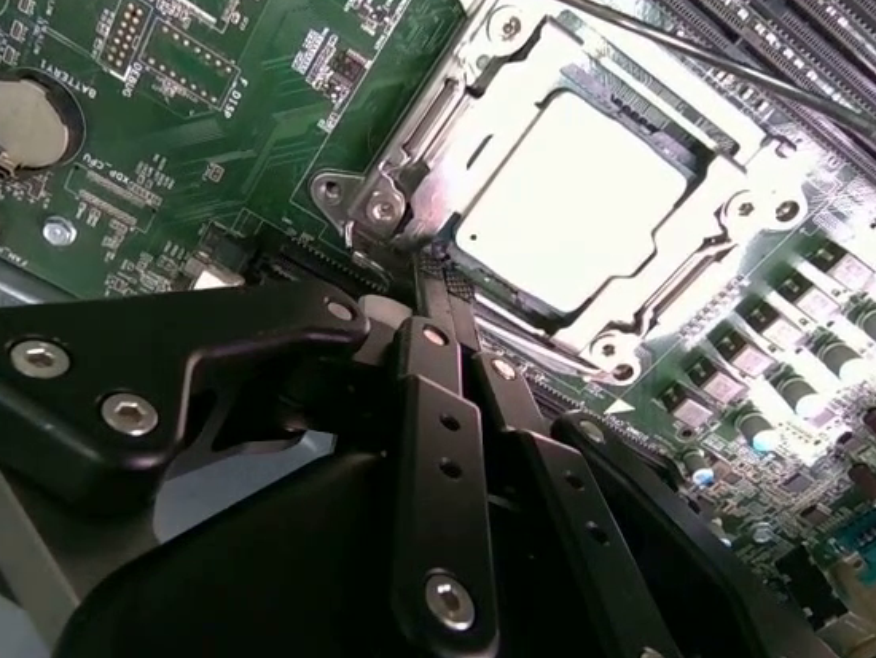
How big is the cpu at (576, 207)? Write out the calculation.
True size ≈ 4.2 cm
Edges: (518, 288), (631, 133)
Apparent size = √((631 - 518)² + (288 - 133)²) = 192 px
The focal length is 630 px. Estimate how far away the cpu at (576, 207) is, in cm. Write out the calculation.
Distance from the camera = focal length · true size / apparent size = 630 · 4.2 / 192 = 13.8 cm
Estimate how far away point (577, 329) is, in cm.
16.0
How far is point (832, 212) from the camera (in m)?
0.15
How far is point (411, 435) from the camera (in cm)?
8.9
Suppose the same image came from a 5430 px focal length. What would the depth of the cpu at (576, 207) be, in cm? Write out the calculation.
Distance from the camera = focal length · true size / apparent size = 5430 · 4.2 / 192 = 118.8 cm
